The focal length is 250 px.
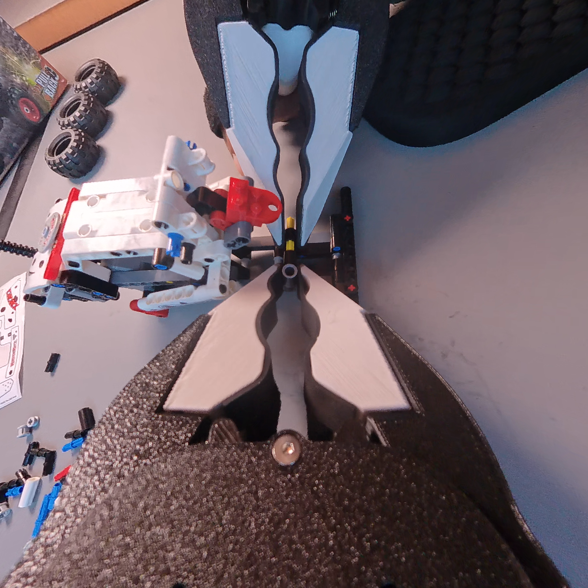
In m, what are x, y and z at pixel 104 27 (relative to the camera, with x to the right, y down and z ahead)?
(-0.300, -0.422, 0.390)

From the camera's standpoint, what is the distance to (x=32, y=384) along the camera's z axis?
21.5 cm

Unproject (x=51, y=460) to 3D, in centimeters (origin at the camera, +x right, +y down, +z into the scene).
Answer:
(-18.1, 12.4, 18.4)

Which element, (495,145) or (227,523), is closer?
(227,523)

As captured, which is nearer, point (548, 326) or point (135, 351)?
point (548, 326)

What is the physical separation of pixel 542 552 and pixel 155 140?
36.6 centimetres

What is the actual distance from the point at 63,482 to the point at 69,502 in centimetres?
19.9

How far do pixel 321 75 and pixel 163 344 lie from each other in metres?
0.197

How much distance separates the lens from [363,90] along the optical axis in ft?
0.399

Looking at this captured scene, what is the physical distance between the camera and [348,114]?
4.87 inches

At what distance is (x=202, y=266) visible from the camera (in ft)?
0.421

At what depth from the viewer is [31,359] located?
22.5 centimetres

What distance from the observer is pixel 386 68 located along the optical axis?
18.4 centimetres

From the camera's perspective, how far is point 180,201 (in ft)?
0.323

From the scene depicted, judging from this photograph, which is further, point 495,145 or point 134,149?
point 134,149

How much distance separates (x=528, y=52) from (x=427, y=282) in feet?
0.510

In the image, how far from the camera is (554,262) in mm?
134
